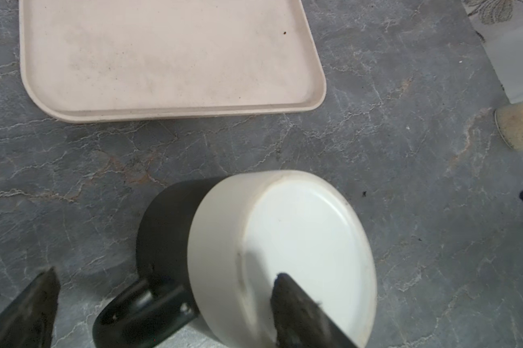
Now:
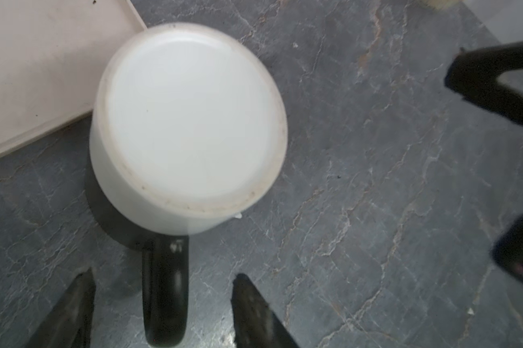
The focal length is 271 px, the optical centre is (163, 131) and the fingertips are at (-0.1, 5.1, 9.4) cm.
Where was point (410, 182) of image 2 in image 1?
[468, 269]
